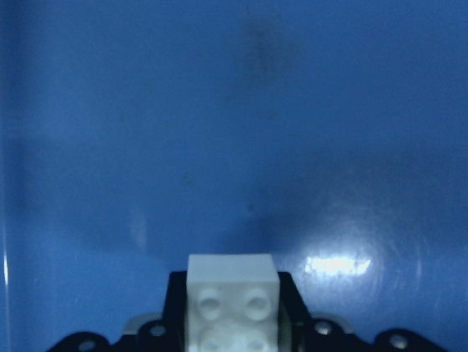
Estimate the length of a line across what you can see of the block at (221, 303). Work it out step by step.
Actual span ≈ 3.1 cm
Opposite edges: (187, 303), (278, 303)
Apparent span = 278 − 187 = 91 px
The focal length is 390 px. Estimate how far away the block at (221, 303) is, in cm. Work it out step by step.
Depth = focal length × actual span ÷ apparent span = 390 × 3.1 ÷ 91 = 13.3 cm
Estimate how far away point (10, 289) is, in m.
0.167
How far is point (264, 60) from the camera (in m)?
0.156
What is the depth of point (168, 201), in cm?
16.1
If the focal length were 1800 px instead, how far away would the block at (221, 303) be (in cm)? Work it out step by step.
Depth = focal length × actual span ÷ apparent span = 1800 × 3.1 ÷ 91 = 61.3 cm
